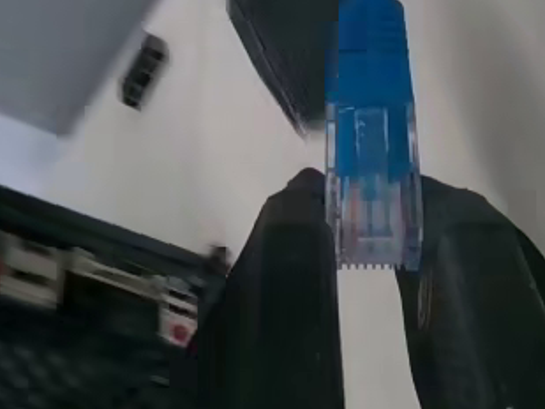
**distance camera the plug at <373, 161>**
approximately 8.0 cm

**Say which is nearer to the lens: the point at <470, 337> or the point at <83, 394>.**
the point at <470, 337>

**How distant is the point at <83, 394> from the plug at <373, 161>?**
approximately 17.5 cm

**Depth check: is the point at <141, 401> in front of the point at <244, 16> from the camera's point of view? Write 1 for yes and 0 for no.**
0

**I wonder if the point at <440, 367> is further away from the camera than the point at <462, 108>. Write 1 for yes and 0 for no.**
0

**Need depth of the point at <542, 182> from the camera.**
approximately 18.7 cm

